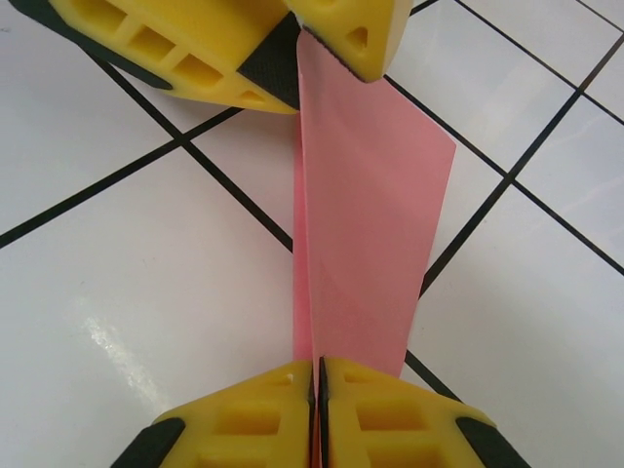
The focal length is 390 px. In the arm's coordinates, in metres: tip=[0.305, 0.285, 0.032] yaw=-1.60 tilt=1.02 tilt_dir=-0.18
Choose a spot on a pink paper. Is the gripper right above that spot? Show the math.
Pink paper: at (361, 224)
Where the gripper would land: (301, 394)
Offset right in the image ≈ 0.019 m
Offset up in the image ≈ 0.058 m
Image right, in the arm's axes = (cos(yaw), sin(yaw)) = (cos(-1.60), sin(-1.60)) = (-0.029, -1.000)
Image up, in the arm's axes = (-sin(yaw), cos(yaw)) = (1.000, -0.029)
Move = offset right × image right + offset up × image up = 0.019 × (-0.029, -1.000) + 0.058 × (1.000, -0.029) = (0.057, -0.021) m
Target = tip + move = (0.305, 0.285) + (0.057, -0.021) = (0.362, 0.264) m
Distance to move = √(0.057² + (-0.021)²) = 0.061 m
Lined up (within 0.02 m)? 0.061 ≥ 0.02, so no
